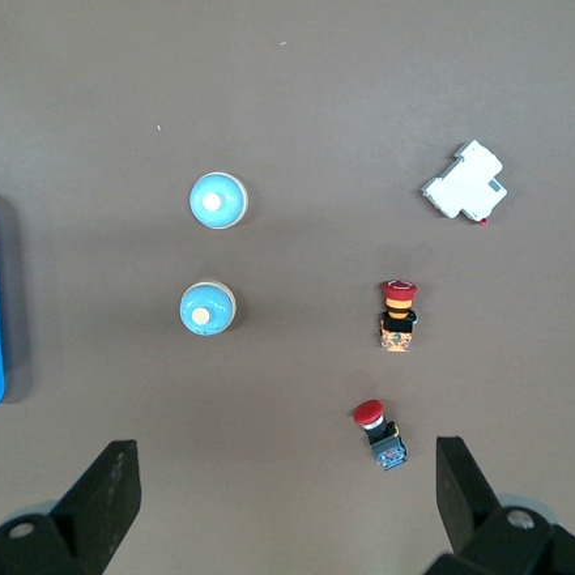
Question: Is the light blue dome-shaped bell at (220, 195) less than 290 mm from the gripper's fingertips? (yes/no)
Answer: No.

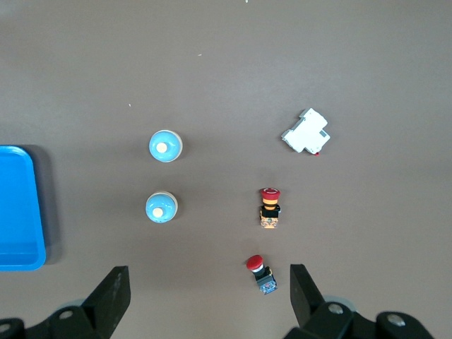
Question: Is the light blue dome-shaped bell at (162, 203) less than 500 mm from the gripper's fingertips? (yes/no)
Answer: Yes.

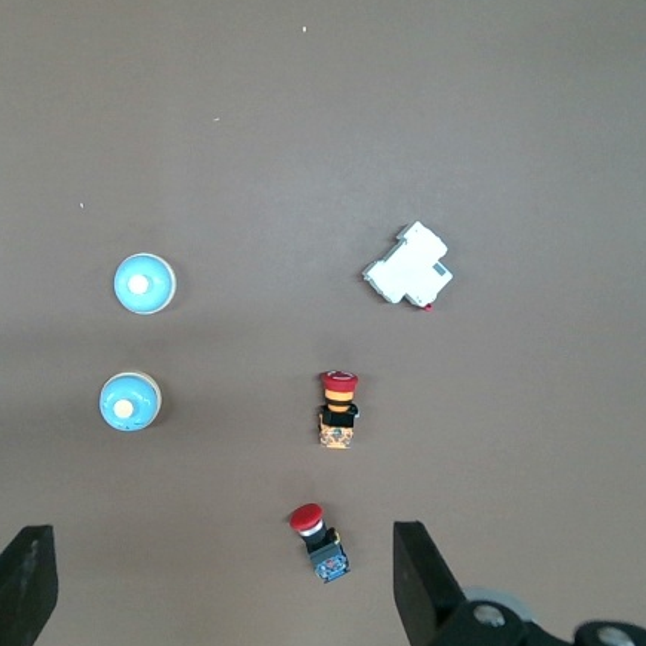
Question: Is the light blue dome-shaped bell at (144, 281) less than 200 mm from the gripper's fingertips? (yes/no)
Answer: No.

